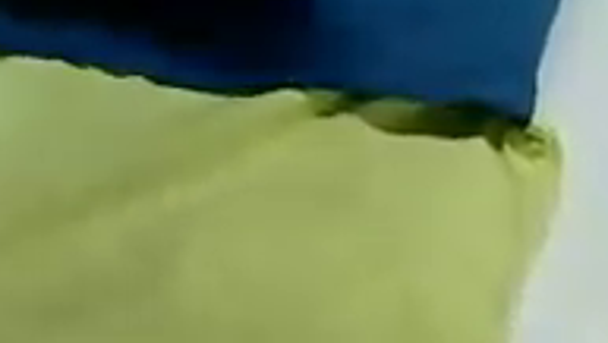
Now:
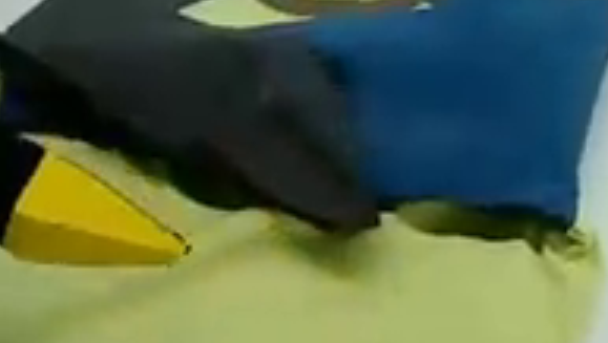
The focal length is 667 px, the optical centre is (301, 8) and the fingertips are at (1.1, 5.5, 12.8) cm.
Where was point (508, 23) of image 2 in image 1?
out of view
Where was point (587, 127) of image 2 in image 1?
[547, 34]
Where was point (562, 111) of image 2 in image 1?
[522, 19]
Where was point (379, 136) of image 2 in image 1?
[345, 41]
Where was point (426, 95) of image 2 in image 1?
[391, 5]
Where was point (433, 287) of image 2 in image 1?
[394, 180]
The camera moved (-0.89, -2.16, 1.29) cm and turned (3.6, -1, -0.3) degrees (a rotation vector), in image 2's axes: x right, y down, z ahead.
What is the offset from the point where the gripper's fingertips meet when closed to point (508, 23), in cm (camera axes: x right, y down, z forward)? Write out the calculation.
In image 1: out of view, so can't triangulate
Depth ≈ 31.4 cm
Right of the camera ≈ 10.1 cm
Down from the camera ≈ 0.8 cm
Offset = (right, down, depth) - fingertips = (10.1, 0.8, 31.4) - (1.1, 5.5, 12.8) = (9.0, -4.7, 18.6) cm
Is that point where the fingertips would close? no
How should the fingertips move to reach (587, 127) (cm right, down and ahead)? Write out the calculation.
In image 1: (547, 34)
Lens distortion: too large to triangulate
Depth ≈ 25.2 cm
Right of the camera ≈ 11.7 cm
Down from the camera ≈ 4.9 cm
Offset = (right, down, depth) - fingertips = (11.7, 4.9, 25.2) - (1.1, 5.5, 12.8) = (10.6, -0.6, 12.4) cm
Is that point where the fingertips would close? no
